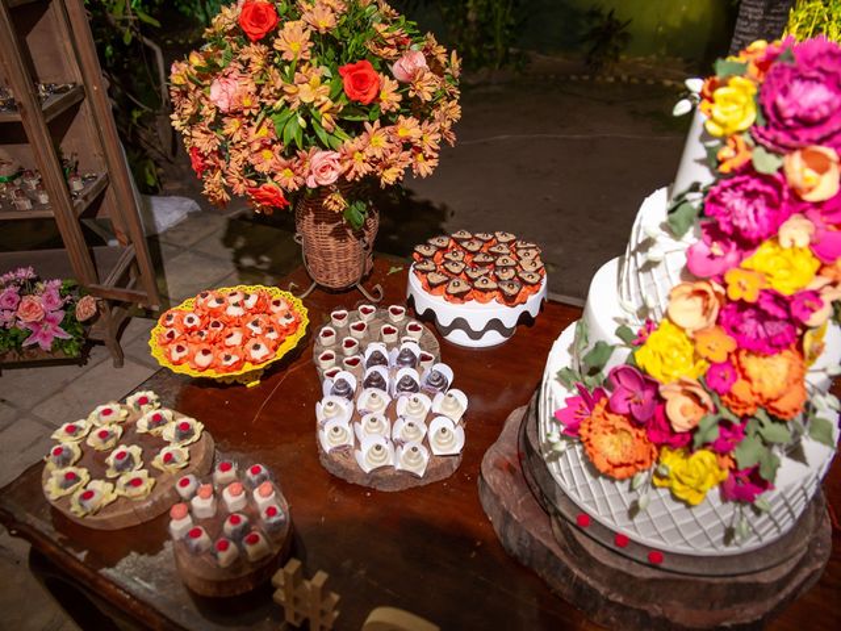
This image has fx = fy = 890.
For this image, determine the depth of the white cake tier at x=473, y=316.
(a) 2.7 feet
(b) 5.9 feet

b

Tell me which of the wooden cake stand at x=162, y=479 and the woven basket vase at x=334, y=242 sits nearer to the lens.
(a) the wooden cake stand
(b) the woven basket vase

a

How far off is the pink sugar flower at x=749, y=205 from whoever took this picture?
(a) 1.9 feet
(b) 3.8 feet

b

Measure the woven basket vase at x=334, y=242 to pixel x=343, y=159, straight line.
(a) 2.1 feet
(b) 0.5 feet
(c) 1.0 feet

c

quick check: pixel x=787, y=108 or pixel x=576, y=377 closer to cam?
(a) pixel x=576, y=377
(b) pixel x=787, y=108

b

